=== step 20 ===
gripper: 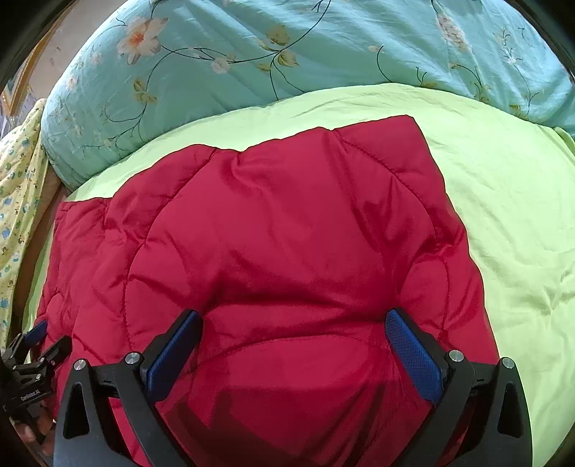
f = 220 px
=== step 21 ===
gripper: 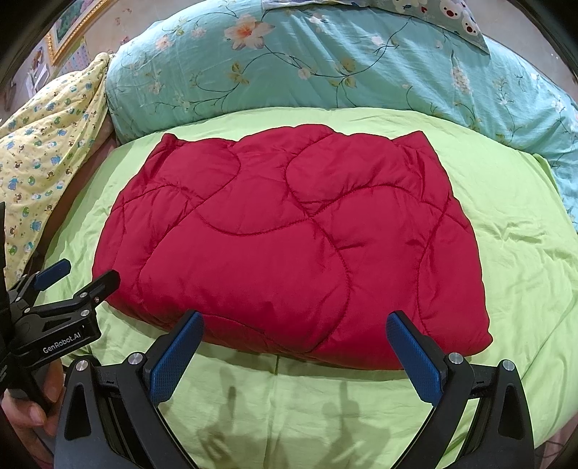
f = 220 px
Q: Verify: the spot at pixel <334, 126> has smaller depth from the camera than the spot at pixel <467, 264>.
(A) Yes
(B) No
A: (B) No
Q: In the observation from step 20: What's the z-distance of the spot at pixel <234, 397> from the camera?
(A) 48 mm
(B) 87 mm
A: (B) 87 mm
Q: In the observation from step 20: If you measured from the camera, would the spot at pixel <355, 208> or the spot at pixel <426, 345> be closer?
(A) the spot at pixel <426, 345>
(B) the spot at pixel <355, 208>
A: (A) the spot at pixel <426, 345>
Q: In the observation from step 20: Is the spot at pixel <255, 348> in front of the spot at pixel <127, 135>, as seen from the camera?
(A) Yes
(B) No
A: (A) Yes
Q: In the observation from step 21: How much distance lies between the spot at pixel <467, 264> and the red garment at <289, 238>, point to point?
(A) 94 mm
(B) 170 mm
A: (B) 170 mm
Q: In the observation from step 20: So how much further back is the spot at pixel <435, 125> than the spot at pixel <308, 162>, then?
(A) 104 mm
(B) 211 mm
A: (A) 104 mm
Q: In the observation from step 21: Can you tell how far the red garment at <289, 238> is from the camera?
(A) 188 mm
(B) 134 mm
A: (A) 188 mm
